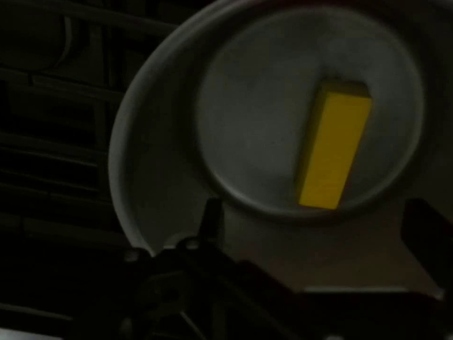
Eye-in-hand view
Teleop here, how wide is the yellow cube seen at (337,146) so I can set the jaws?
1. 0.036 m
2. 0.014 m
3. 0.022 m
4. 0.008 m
1.
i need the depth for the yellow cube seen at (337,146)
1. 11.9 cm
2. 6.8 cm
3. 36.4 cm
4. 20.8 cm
4.
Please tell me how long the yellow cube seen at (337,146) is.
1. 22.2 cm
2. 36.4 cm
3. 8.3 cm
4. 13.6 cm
3.
